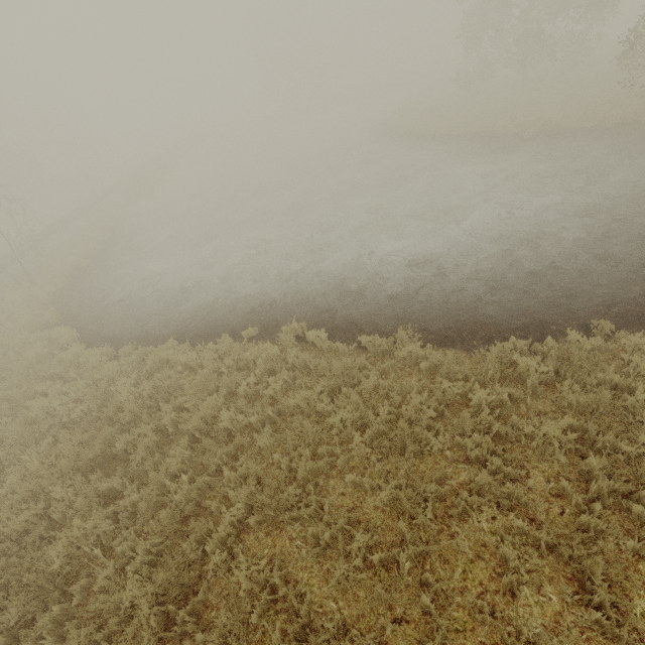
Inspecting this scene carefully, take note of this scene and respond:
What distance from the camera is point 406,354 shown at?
6.23 meters

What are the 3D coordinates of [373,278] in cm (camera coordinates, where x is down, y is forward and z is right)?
(-130, 955, 151)

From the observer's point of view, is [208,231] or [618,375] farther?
[208,231]

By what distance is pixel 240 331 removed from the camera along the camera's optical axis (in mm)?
9039

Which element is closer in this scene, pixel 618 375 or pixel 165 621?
pixel 165 621

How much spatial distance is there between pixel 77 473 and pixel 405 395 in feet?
21.0

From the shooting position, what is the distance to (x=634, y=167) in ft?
35.6

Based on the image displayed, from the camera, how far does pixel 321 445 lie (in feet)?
17.4

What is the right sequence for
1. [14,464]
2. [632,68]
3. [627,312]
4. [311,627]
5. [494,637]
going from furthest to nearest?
[632,68], [14,464], [627,312], [311,627], [494,637]

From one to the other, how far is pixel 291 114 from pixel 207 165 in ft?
86.7

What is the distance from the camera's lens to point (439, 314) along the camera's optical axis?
756cm

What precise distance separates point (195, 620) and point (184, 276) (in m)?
11.4

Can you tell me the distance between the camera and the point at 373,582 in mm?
4023

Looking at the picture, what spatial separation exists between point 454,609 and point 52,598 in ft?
17.6

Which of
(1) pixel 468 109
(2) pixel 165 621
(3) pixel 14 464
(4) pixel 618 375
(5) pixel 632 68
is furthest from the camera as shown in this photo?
(1) pixel 468 109

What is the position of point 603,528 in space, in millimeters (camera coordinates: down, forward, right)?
(2380, 3725, 3242)

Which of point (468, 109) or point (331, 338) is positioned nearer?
point (331, 338)

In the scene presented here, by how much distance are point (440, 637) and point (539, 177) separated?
1416 cm

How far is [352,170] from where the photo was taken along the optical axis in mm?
19422

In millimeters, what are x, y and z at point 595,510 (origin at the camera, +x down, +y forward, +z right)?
(2274, 3902, 3299)

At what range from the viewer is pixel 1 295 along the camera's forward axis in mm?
15633
